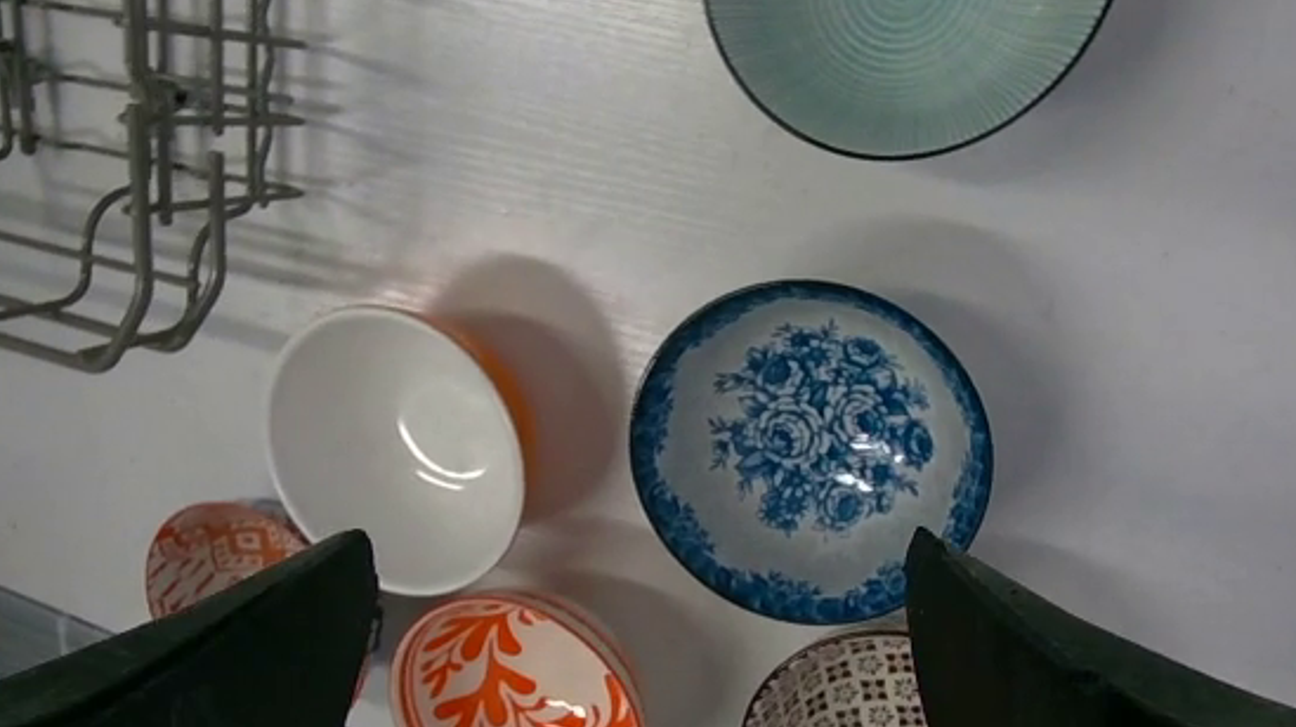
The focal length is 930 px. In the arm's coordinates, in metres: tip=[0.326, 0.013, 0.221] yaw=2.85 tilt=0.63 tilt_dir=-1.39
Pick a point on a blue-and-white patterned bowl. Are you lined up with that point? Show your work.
Blue-and-white patterned bowl: pixel (808, 426)
Spot straight below the gripper: (833, 325)
Error right in the picture ≈ -0.008 m
Error up in the picture ≈ -0.038 m
Picture right, in the arm's axes = (cos(yaw), sin(yaw)) = (cos(2.85), sin(2.85)) = (-0.958, 0.287)
Picture up, in the arm's axes = (-sin(yaw), cos(yaw)) = (-0.287, -0.958)
Move = error right × picture right + error up × picture up = -0.008 × (-0.958, 0.287) + (-0.038) × (-0.287, -0.958) = (0.019, 0.034) m
Goal = tip + move = (0.326, 0.013) + (0.019, 0.034) = (0.345, 0.047) m
Distance to move = √(0.019² + 0.034²) = 0.039 m
Lined up (within 0.02 m)? 0.039 ≥ 0.02, so no
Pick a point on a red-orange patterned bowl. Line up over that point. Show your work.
Red-orange patterned bowl: pixel (515, 702)
Spot straight below the gripper: (833, 325)
Error right in the picture ≈ -0.136 m
Error up in the picture ≈ -0.183 m
Picture right, in the arm's axes = (cos(yaw), sin(yaw)) = (cos(2.85), sin(2.85)) = (-0.958, 0.287)
Picture up, in the arm's axes = (-sin(yaw), cos(yaw)) = (-0.287, -0.958)
Move = error right × picture right + error up × picture up = -0.136 × (-0.958, 0.287) + (-0.183) × (-0.287, -0.958) = (0.183, 0.136) m
Goal = tip + move = (0.326, 0.013) + (0.183, 0.136) = (0.509, 0.149) m
Distance to move = √(0.183² + 0.136²) = 0.228 m
Lined up before the move (within 0.02 m)? 0.228 ≥ 0.02, so no
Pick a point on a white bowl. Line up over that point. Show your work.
White bowl: pixel (395, 444)
Spot straight below the gripper: (833, 325)
Error right in the picture ≈ -0.194 m
Error up in the picture ≈ -0.068 m
Picture right, in the arm's axes = (cos(yaw), sin(yaw)) = (cos(2.85), sin(2.85)) = (-0.958, 0.287)
Picture up, in the arm's axes = (-sin(yaw), cos(yaw)) = (-0.287, -0.958)
Move = error right × picture right + error up × picture up = -0.194 × (-0.958, 0.287) + (-0.068) × (-0.287, -0.958) = (0.205, 0.009) m
Goal = tip + move = (0.326, 0.013) + (0.205, 0.009) = (0.531, 0.022) m
Distance to move = √(0.205² + 0.009²) = 0.205 m
Lined up before the move (within 0.02 m)? 0.205 ≥ 0.02, so no
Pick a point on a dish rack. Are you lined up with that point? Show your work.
Dish rack: pixel (107, 279)
Spot straight below the gripper: (833, 325)
Error right in the picture ≈ -0.355 m
Error up in the picture ≈ -0.002 m
Picture right, in the arm's axes = (cos(yaw), sin(yaw)) = (cos(2.85), sin(2.85)) = (-0.958, 0.287)
Picture up, in the arm's axes = (-sin(yaw), cos(yaw)) = (-0.287, -0.958)
Move = error right × picture right + error up × picture up = -0.355 × (-0.958, 0.287) + (-0.002) × (-0.287, -0.958) = (0.341, -0.100) m
Goal = tip + move = (0.326, 0.013) + (0.341, -0.100) = (0.667, -0.087) m
Distance to move = √(0.341² + (-0.100)²) = 0.355 m
Lined up (within 0.02 m)? 0.355 ≥ 0.02, so no
